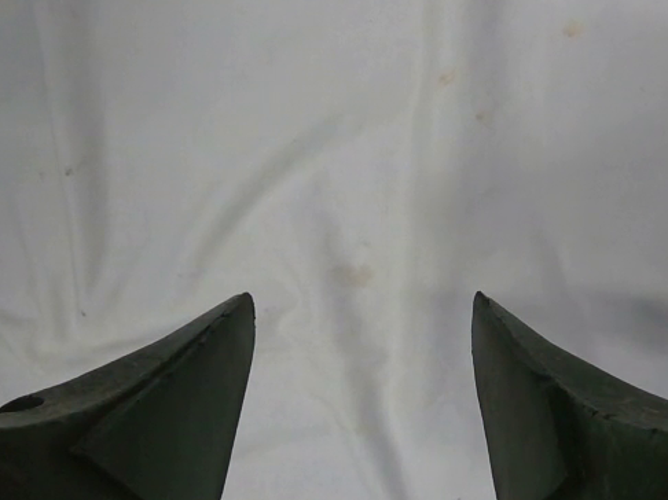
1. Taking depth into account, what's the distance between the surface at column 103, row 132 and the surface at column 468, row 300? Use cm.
20.0cm
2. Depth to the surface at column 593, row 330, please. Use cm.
20.1cm
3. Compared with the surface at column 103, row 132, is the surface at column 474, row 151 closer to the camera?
Yep
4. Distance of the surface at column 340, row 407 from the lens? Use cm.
25.2cm
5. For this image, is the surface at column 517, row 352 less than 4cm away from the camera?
Nope
